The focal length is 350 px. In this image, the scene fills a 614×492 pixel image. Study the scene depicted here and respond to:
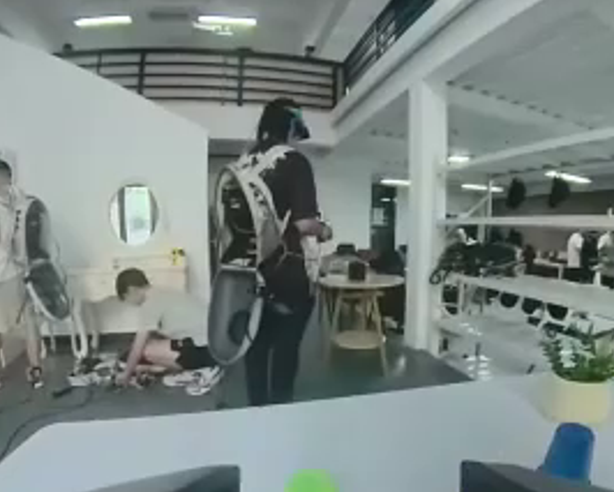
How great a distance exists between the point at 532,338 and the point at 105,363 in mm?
3326

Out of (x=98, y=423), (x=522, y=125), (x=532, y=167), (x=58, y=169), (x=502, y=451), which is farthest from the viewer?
(x=522, y=125)

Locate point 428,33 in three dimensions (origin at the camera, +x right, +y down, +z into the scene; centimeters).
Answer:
(94.6, -178.3, 261.2)

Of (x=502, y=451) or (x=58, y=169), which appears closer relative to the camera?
(x=502, y=451)

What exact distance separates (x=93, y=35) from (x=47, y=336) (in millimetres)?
7212

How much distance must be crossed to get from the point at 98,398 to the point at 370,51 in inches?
192.94

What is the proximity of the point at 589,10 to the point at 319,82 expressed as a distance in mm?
4320

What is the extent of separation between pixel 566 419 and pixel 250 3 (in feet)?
28.301

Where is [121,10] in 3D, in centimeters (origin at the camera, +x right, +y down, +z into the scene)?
(-404.5, -510.3, 661.9)

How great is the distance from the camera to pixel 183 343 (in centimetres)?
218.0

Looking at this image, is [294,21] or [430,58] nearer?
[430,58]

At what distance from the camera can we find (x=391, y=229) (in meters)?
6.912

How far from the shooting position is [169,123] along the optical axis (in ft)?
11.256

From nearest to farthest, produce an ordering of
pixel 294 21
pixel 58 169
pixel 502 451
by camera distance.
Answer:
pixel 502 451 < pixel 58 169 < pixel 294 21

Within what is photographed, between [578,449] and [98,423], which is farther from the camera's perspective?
[98,423]

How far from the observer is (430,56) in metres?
2.705

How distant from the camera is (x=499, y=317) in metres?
2.852

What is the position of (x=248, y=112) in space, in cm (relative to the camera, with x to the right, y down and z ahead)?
(-87.8, -197.2, 510.8)

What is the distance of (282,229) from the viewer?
1.652m

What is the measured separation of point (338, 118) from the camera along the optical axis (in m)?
5.045

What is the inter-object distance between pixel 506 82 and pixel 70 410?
15.598 ft

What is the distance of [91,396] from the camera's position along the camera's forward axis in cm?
219.0

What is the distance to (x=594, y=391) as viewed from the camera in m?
0.435
